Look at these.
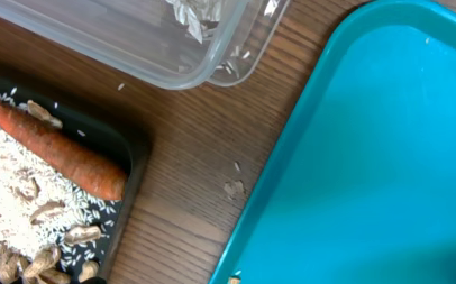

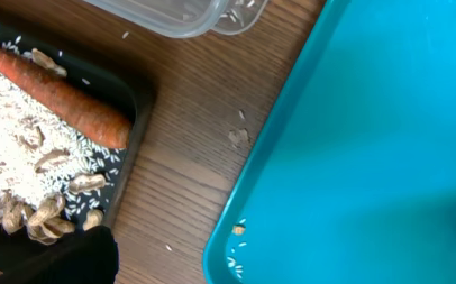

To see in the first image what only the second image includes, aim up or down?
down
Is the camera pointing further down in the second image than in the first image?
yes
